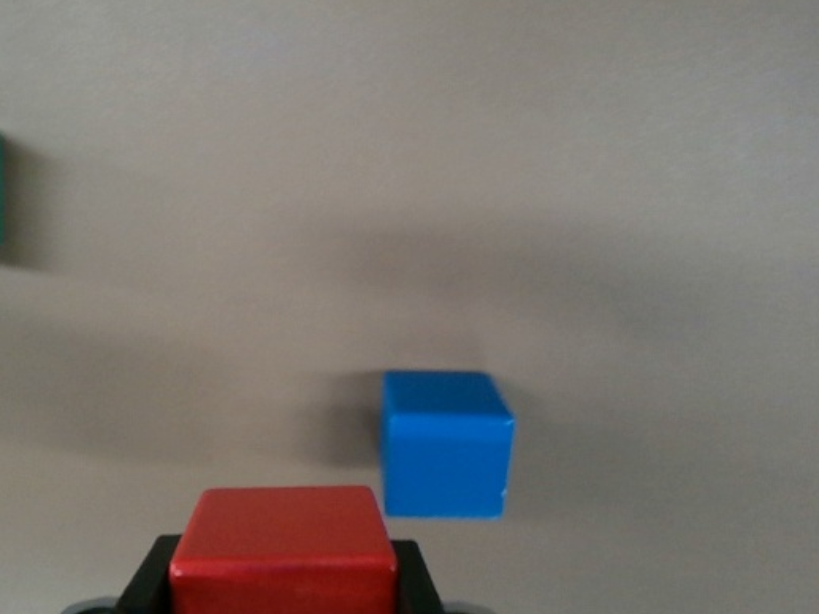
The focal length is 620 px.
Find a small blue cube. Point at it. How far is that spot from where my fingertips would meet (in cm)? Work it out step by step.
Where the fingertips would meet: pixel (293, 572), depth ≈ 16.4 cm
Small blue cube: pixel (447, 421), depth ≈ 24.1 cm
Ahead = object depth - fingertip depth = 24.1 - 16.4 = 7.7 cm
Right of the fingertips ≈ 5.6 cm
Down from the fingertips ≈ -3.1 cm
Straight-line distance = √(ahead² + right² + down²) = √(7.7² + 5.6² + (-3.1)²) = 10.0 cm
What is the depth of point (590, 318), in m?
0.27
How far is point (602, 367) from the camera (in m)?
0.28
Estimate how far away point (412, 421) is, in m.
0.24
